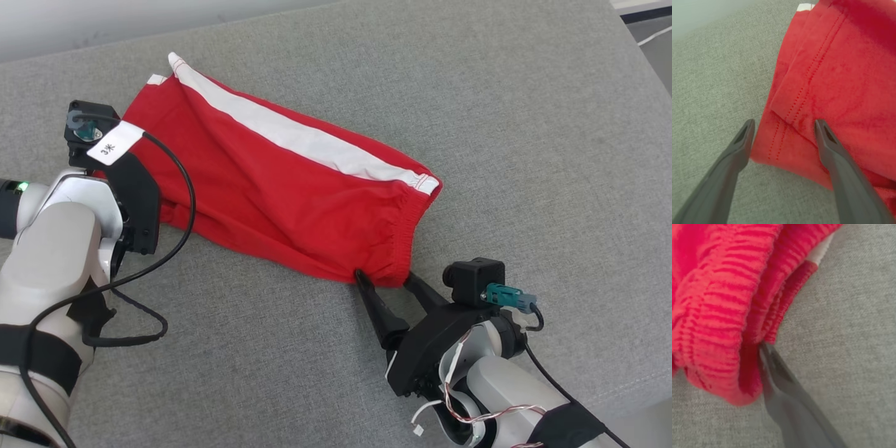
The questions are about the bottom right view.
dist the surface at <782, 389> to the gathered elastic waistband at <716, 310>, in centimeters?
3.3
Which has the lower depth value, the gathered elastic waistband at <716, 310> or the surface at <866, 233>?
gathered elastic waistband at <716, 310>
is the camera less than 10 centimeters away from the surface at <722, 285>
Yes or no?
yes
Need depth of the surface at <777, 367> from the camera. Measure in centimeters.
9.1
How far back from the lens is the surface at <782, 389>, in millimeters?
82
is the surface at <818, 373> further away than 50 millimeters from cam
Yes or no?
yes
